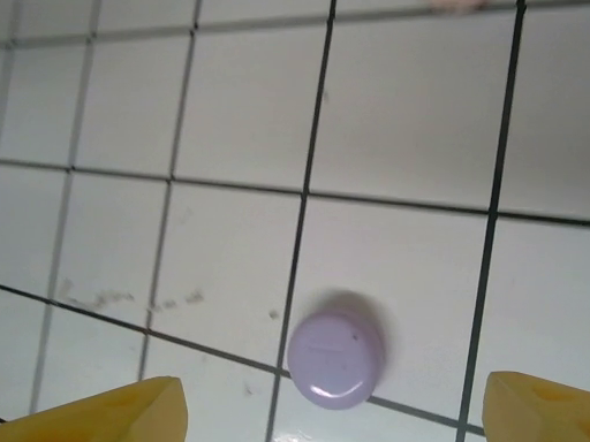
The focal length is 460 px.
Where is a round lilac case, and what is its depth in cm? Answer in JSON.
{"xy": [335, 349], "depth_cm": 22.0}
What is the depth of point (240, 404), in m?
0.261
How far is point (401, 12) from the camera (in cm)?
23.9
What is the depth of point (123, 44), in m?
0.326
